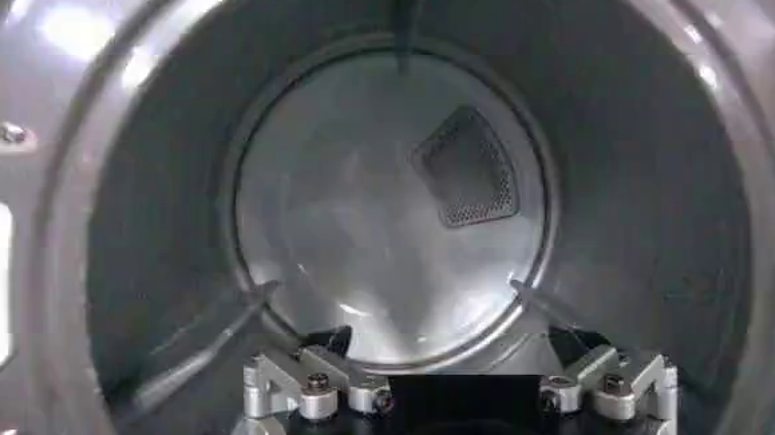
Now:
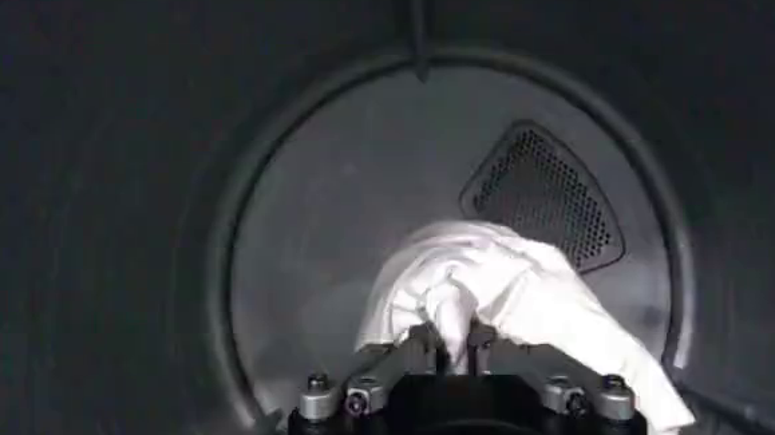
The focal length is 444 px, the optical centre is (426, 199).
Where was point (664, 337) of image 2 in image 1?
[530, 267]
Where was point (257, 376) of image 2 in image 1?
[252, 260]
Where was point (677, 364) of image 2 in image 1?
[534, 285]
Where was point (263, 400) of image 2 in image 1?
[255, 276]
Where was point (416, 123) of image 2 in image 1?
[391, 95]
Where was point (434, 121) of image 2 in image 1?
[404, 95]
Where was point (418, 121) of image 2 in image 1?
[392, 93]
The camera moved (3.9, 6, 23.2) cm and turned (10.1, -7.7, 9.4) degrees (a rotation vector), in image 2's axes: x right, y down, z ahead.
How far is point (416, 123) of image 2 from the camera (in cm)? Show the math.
In image 1: (391, 95)
Lens distortion: small
Without the rotation = (391, 95) rotated by (-10.1, 7.7, -9.4) degrees = (441, 177)
Disparity in y = 177 - 123 = 54 px
Pixels from centre = 177 - 199 = -22 px
Depth = (focal length * move down - pixels from centre * move ahead) / disparity = (444 * 6 - (-22) * 23.2) / 54 = (2664 - (-510.4)) / 54 = 3174.4 / 54 = 58.8 cm
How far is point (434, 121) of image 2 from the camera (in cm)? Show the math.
In image 1: (404, 95)
Lens distortion: small
Without the rotation = (404, 95) rotated by (-10.1, 7.7, -9.4) degrees = (453, 175)
Disparity in y = 175 - 121 = 54 px
Pixels from centre = 175 - 199 = -24 px
Depth = (focal length * move down - pixels from centre * move ahead) / disparity = (444 * 6 - (-24) * 23.2) / 54 = (2664 - (-556.8)) / 54 = 3220.8 / 54 = 59.6 cm
